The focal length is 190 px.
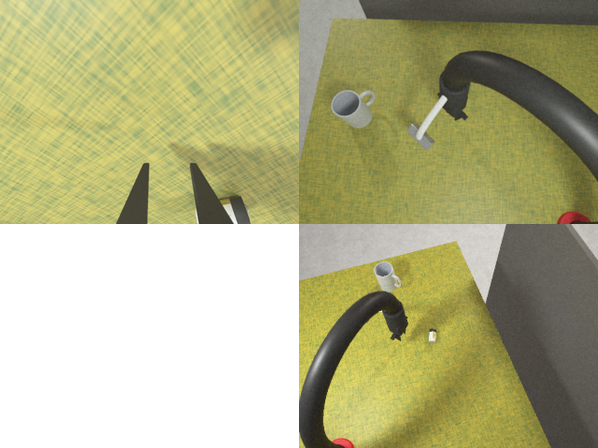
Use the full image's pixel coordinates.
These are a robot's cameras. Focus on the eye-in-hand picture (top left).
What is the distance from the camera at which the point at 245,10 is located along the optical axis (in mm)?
106

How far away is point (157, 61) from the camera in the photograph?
0.125 meters

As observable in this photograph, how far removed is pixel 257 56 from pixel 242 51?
0.011 m

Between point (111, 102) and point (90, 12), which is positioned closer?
point (90, 12)

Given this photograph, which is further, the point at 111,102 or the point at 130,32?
the point at 111,102

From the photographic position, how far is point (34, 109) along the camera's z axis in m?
0.150

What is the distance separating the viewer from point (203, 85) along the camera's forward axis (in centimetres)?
13.2

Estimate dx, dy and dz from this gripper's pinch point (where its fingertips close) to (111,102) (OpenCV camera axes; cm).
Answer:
(-4.2, -4.4, 1.1)

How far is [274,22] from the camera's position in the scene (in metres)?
0.108

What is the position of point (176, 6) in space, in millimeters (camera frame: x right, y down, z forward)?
(15, -60, 107)

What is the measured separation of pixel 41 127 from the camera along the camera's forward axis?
6.29 inches

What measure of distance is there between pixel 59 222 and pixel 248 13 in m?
0.290

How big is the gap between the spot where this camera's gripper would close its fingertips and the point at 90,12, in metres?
0.108

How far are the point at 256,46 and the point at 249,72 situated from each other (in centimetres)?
1.7

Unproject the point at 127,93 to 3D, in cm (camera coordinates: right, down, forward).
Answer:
(-1.6, -1.4, 13.9)

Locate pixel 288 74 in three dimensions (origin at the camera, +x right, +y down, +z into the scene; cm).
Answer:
(9.5, -2.6, 12.5)

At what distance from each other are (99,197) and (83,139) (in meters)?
0.082

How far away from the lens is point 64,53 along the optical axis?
0.125 m

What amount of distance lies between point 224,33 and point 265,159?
4.84 inches

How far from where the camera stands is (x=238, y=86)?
131mm

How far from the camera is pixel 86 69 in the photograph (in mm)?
131

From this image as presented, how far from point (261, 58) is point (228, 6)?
0.040 metres
